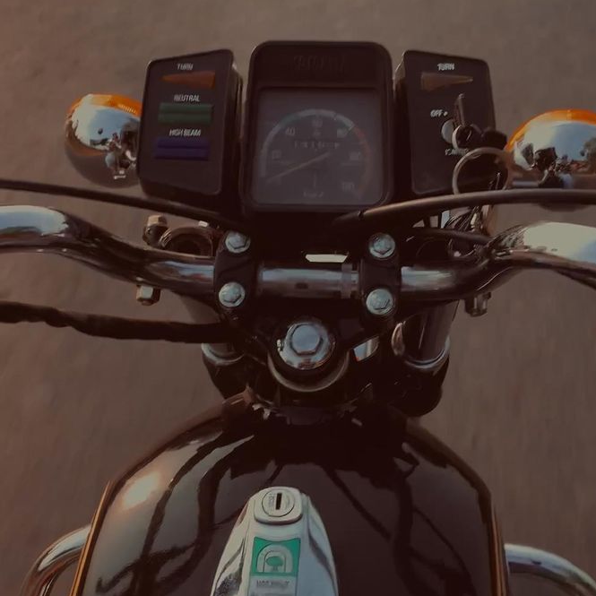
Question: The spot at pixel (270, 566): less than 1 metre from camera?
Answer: Yes

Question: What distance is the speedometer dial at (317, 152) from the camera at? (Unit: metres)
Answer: About 0.741 metres

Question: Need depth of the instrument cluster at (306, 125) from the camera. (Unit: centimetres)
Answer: About 74.8 centimetres

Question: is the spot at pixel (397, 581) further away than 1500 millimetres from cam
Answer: No

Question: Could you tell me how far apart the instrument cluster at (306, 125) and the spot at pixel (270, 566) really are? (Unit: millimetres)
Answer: About 266 millimetres

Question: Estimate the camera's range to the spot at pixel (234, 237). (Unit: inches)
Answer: About 28.1 inches

